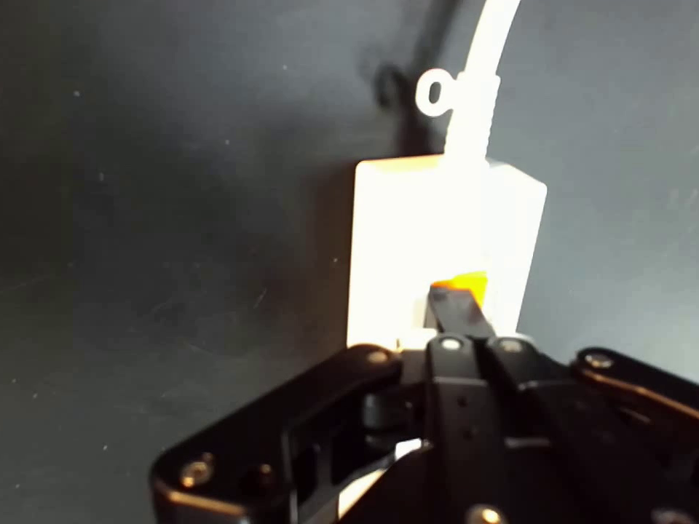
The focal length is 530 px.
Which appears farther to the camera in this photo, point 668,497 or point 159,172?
point 159,172

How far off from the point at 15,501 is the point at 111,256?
9.5 cm

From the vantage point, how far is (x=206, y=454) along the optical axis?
0.09 metres

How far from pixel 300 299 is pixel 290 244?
0.074 feet

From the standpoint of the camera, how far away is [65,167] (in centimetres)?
14.3

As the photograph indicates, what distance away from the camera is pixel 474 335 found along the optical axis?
0.449ft

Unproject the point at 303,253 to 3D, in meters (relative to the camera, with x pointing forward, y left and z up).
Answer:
(0.186, 0.016, 0.003)

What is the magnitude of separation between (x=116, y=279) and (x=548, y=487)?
13.2cm

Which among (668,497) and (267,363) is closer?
(668,497)

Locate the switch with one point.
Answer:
(477,282)

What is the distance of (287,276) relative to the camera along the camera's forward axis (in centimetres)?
18.7

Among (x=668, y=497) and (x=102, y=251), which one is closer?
(x=668, y=497)

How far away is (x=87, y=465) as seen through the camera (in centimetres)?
18.7

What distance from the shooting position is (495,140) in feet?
0.65

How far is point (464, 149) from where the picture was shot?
17.2cm

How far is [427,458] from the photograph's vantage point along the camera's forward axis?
0.297 feet

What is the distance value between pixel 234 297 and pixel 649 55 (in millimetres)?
187

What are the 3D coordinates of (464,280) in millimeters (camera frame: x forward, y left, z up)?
(189, -41, -7)
